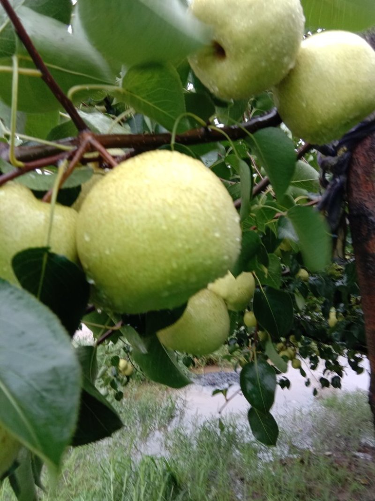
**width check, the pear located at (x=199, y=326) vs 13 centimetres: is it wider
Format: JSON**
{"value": false}

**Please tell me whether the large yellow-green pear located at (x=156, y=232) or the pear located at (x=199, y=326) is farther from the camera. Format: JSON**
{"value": "pear"}

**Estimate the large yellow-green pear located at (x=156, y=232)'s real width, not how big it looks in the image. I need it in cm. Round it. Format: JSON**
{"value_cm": 9}

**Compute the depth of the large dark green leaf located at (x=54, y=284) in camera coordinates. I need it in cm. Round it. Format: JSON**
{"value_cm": 41}

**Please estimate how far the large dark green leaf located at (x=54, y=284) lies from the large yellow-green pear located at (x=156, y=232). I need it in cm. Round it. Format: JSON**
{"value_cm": 7}

